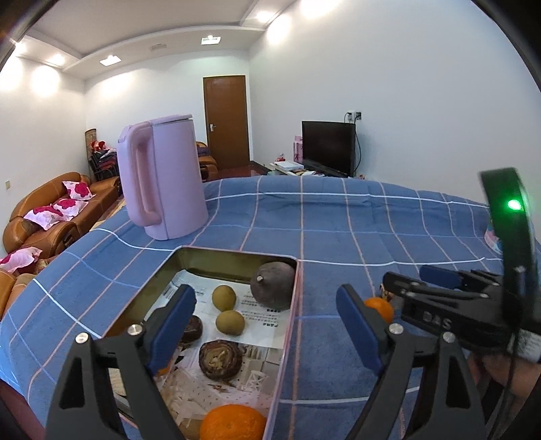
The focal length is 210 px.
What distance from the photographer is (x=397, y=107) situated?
1.018 metres

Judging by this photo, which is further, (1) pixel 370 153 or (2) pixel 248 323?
(1) pixel 370 153

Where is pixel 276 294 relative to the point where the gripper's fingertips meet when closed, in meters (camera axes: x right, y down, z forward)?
(0.011, 0.024, 0.056)

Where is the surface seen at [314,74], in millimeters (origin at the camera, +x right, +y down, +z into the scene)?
(537, -1694, 1711)

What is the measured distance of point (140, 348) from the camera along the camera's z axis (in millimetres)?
60

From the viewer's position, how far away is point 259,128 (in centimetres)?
361.0

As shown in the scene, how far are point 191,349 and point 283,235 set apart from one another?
9.00 inches

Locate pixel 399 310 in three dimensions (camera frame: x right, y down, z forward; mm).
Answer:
(153, 90, 185)

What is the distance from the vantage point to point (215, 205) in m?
0.440

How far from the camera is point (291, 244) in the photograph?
31.6 cm

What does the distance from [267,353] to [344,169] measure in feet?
5.528

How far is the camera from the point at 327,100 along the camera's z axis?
1.691 m

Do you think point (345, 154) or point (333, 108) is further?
point (333, 108)

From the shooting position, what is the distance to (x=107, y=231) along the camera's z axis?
323 mm

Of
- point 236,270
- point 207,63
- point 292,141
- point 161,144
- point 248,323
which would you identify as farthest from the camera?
point 207,63

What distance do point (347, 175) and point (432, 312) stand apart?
65.14 inches

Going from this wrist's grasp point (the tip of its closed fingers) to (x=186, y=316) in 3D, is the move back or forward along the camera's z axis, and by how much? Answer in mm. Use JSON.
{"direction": "back", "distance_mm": 37}

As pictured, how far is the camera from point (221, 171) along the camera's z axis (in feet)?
13.350

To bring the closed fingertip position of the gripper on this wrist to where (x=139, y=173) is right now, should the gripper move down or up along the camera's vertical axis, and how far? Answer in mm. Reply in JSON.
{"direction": "up", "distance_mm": 125}

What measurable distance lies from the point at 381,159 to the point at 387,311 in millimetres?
1525

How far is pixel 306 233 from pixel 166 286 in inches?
9.13

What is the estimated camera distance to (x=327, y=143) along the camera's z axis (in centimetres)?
168.3

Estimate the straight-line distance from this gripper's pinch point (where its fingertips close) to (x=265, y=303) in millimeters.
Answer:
74

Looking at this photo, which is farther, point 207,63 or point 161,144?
point 207,63

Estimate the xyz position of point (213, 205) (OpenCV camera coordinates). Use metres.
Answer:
(-0.111, -0.057, 0.442)

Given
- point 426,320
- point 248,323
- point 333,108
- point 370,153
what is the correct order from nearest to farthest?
point 426,320, point 248,323, point 370,153, point 333,108

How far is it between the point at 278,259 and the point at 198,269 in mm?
110
